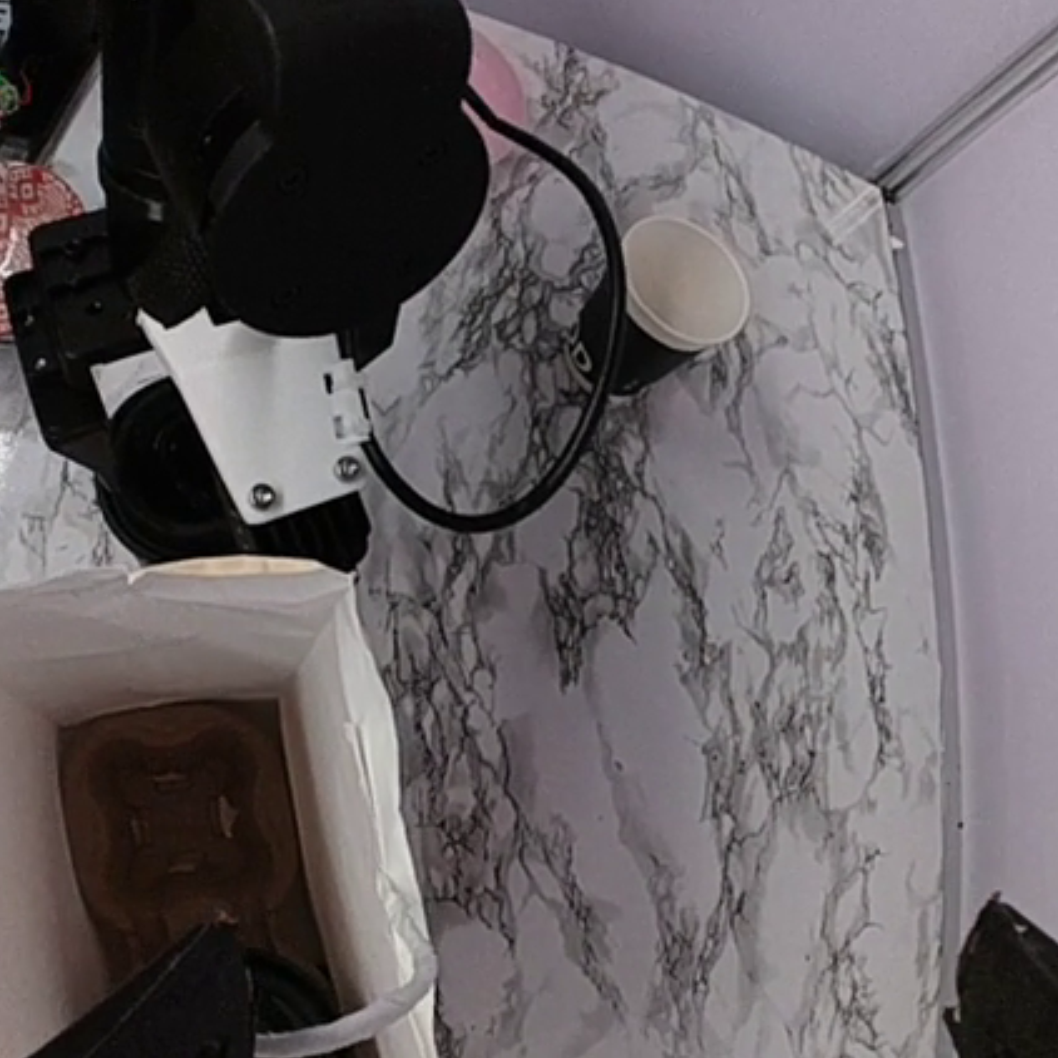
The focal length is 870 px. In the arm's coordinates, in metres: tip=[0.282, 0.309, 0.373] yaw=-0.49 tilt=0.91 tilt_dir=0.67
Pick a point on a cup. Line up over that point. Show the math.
Cup: pixel (688, 302)
Spot straight below the gripper: (402, 916)
Offset right in the image ~ 0.187 m
Offset up in the image ~ 0.315 m
Image right, in the arm's axes = (cos(yaw), sin(yaw)) = (cos(-0.49), sin(-0.49)) = (0.882, -0.471)
Image up, in the arm's axes = (-sin(yaw), cos(yaw)) = (0.471, 0.882)
Move = offset right * image right + offset up * image up = 0.187 * (0.882, -0.471) + 0.315 * (0.471, 0.882) = (0.313, 0.190) m
Target = tip + move = (0.282, 0.309) + (0.313, 0.190) = (0.595, 0.499) m
Distance to move = sqrt(0.313**2 + 0.190**2) = 0.366 m
Lined up before the move (within 0.02 m)? 0.366 >= 0.02, so no
